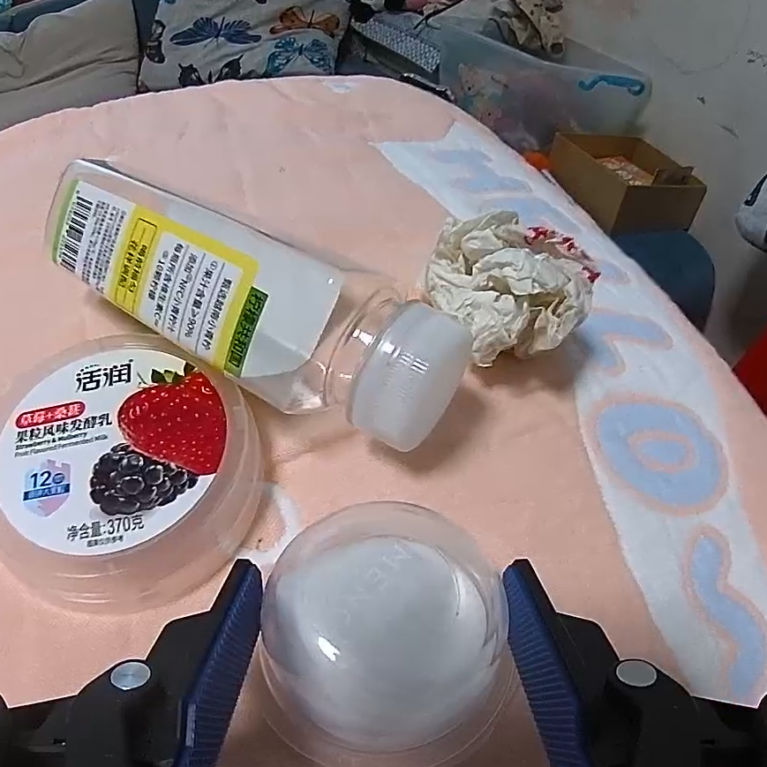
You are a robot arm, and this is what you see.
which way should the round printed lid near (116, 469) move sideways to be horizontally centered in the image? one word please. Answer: right
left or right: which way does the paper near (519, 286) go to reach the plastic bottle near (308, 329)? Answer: left
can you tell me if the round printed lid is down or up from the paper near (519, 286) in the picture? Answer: down
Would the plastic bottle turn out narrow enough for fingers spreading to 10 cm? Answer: yes
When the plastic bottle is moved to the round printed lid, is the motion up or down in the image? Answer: down
